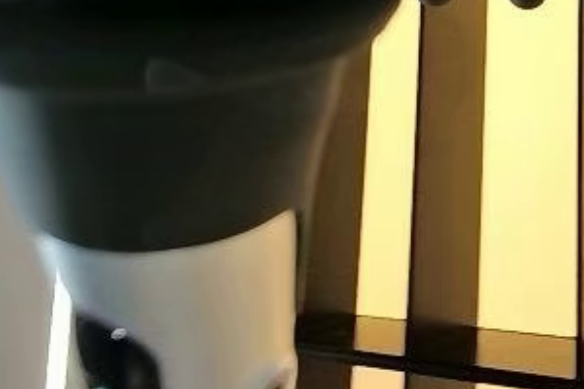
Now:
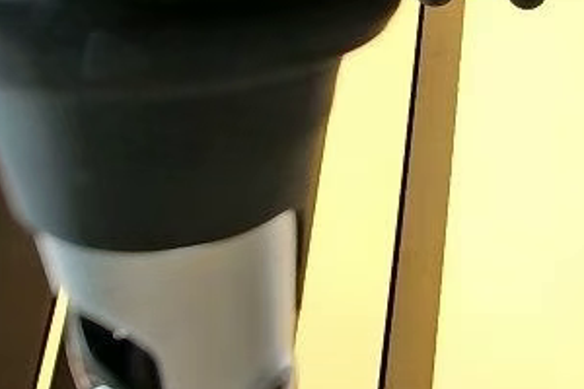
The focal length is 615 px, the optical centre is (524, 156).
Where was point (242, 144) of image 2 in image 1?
on the gripper
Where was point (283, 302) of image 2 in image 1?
on the gripper
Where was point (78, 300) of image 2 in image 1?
on the gripper
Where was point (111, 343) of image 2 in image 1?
on the gripper
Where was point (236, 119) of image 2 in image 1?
on the gripper
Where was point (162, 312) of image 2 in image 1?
on the gripper
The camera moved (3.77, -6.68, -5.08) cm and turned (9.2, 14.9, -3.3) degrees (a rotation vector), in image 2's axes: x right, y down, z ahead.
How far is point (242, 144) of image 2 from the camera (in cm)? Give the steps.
Same point in image 1: it moves with the camera, so can't triangulate
Depth ~ 6.1 cm
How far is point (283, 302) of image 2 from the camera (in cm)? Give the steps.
Same point in image 1: it moves with the camera, so can't triangulate
Depth ~ 7.3 cm
